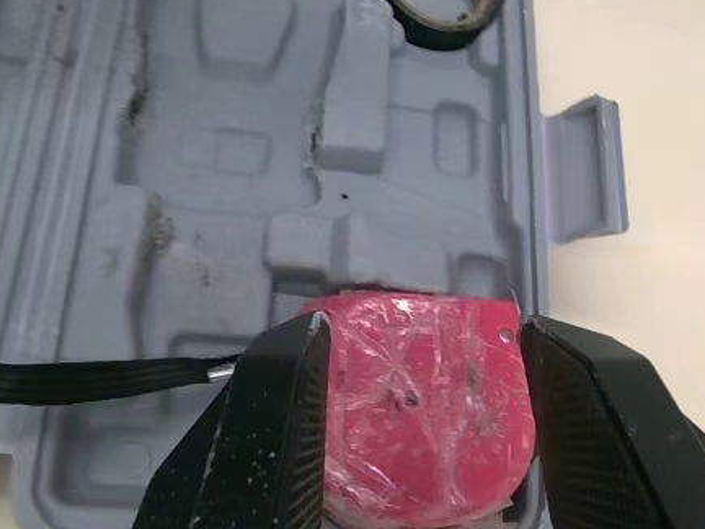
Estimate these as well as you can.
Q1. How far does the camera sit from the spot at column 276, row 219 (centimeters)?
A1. 16.6 centimeters

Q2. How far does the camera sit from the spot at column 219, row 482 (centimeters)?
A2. 6.1 centimeters

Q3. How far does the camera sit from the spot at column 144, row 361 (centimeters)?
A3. 14.3 centimeters

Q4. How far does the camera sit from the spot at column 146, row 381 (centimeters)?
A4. 14.1 centimeters

